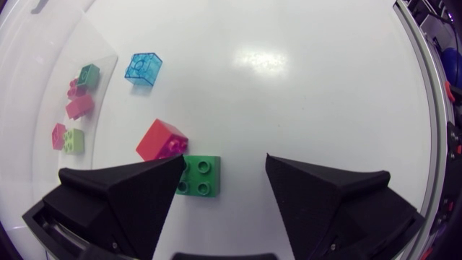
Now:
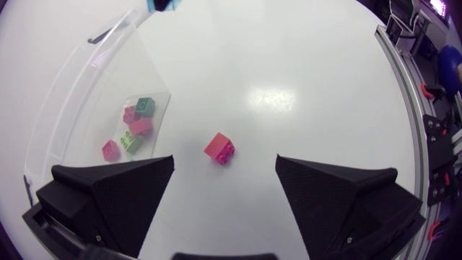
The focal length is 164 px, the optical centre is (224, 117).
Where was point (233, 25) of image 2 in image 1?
out of view
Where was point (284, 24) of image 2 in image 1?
out of view
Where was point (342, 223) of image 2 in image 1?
on the gripper
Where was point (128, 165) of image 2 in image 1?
on the gripper
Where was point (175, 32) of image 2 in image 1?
out of view
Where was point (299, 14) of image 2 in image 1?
out of view
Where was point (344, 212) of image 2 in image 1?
on the gripper
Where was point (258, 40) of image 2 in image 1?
out of view
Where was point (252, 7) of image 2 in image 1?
out of view
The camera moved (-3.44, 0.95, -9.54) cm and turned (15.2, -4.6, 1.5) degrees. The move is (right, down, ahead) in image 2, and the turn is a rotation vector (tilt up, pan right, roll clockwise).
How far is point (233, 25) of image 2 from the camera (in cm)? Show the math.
Same point in image 1: out of view, so can't triangulate
Depth by eye: about 37.6 cm
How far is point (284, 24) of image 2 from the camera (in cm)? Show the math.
Same point in image 1: out of view, so can't triangulate
Depth by eye: about 33.8 cm
